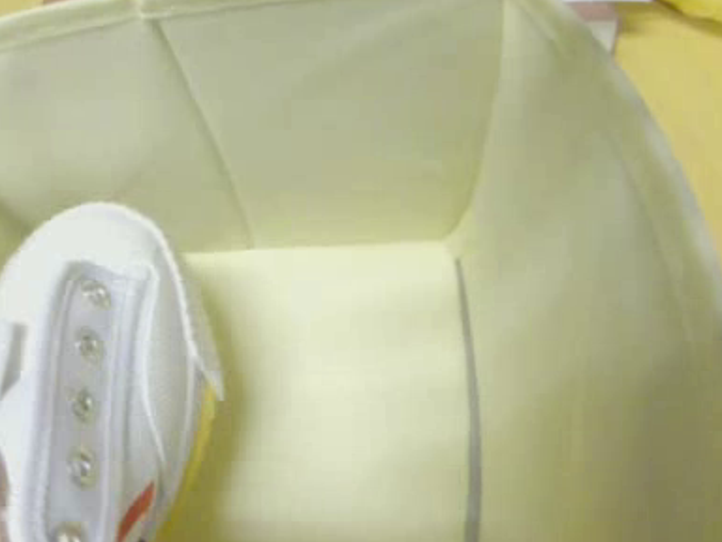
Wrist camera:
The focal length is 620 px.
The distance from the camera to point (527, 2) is 13.8cm.
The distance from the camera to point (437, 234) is 26.5cm.
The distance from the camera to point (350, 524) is 22.5cm.
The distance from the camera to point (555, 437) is 16.7cm.
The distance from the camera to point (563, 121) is 14.6cm.
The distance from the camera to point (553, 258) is 16.8cm.
